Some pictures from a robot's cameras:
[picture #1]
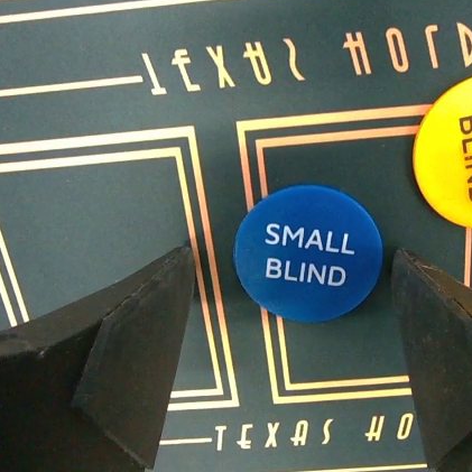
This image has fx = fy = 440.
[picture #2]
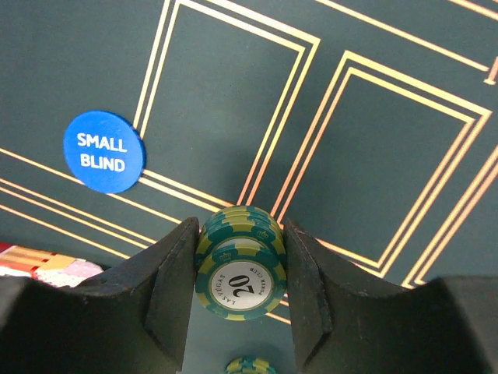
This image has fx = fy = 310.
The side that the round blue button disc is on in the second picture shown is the left.
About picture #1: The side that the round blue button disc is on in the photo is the right.
